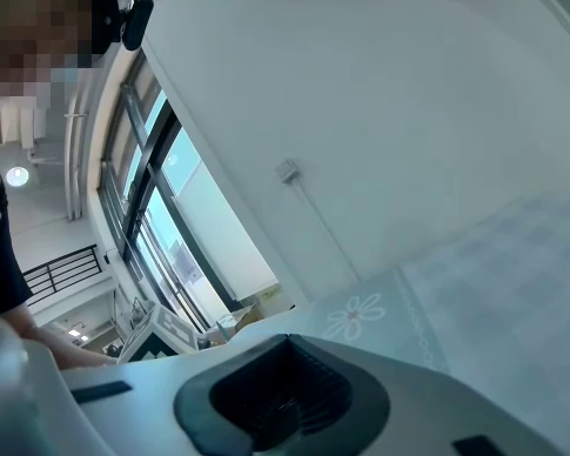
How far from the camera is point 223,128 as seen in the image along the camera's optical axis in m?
0.881

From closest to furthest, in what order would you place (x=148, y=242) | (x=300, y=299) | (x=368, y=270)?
(x=368, y=270) → (x=300, y=299) → (x=148, y=242)

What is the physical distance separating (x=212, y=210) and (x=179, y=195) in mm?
524

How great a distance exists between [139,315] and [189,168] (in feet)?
7.640

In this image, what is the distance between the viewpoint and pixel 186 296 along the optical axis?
1.989m

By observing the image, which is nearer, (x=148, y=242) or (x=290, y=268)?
(x=290, y=268)

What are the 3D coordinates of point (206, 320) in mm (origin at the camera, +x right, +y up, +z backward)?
(-1023, -1154, -1984)

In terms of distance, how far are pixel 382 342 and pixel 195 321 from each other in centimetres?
250.0

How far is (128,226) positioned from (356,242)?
3.170 m

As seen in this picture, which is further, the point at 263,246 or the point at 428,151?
the point at 263,246

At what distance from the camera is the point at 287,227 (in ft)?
2.733

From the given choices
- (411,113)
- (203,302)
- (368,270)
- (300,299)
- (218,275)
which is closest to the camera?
(411,113)

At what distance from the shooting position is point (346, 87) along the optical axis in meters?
0.589

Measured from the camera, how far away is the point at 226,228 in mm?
1446

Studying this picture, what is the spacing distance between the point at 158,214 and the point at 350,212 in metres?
2.200

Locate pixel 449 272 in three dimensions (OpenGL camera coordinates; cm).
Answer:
(31.1, -7.5, -25.3)

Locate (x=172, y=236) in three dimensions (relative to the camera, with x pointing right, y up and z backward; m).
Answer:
(-1.300, -0.076, -1.868)

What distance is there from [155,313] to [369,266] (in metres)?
0.734

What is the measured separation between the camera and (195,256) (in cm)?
166.4

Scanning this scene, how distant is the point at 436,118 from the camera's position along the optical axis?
0.464 metres

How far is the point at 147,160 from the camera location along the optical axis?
5.445 feet

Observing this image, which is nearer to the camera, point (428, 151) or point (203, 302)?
point (428, 151)

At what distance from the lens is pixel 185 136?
4.863 ft
